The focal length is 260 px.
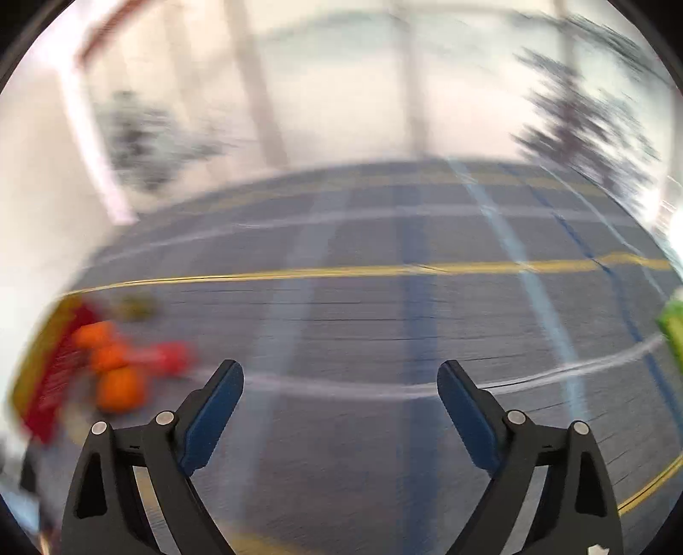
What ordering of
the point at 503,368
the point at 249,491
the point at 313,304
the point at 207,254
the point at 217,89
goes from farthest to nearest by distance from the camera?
the point at 217,89 > the point at 207,254 > the point at 313,304 > the point at 503,368 > the point at 249,491

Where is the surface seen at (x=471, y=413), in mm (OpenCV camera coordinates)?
(45, 41, 74)

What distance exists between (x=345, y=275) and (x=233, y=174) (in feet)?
3.552

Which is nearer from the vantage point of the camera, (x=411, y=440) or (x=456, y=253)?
(x=411, y=440)

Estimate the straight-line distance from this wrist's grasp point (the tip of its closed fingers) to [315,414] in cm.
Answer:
4.1

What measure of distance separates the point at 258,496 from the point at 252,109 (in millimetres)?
1019

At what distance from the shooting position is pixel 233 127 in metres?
0.843

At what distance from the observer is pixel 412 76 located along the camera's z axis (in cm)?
55.1

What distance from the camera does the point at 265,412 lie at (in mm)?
147

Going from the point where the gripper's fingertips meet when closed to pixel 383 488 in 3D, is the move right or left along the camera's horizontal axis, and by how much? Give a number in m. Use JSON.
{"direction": "right", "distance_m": 0.021}

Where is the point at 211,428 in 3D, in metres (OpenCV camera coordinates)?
(-0.044, 0.047, 0.074)

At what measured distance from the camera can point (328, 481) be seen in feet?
0.364

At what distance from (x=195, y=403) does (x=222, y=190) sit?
21.79 inches

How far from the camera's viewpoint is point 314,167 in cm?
48.0

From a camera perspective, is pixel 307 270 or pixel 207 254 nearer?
pixel 307 270

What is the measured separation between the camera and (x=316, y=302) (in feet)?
0.683

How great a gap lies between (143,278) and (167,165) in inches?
48.60

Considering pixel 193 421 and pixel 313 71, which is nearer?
pixel 193 421

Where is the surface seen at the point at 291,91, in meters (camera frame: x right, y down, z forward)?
(-0.152, -0.637, 0.655)

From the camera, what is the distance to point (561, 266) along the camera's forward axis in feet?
0.598

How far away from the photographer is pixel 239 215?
373mm

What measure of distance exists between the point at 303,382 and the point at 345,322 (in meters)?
0.054

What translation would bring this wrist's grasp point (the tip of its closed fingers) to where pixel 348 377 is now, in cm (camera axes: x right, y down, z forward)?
(0.5, 1.7, 2.7)

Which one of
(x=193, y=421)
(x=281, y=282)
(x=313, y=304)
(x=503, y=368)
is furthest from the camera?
(x=281, y=282)

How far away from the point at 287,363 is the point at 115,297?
0.327 meters

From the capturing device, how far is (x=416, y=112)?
633 millimetres

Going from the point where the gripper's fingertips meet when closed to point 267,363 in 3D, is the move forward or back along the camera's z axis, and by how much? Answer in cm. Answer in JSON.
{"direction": "forward", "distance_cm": 4.4}
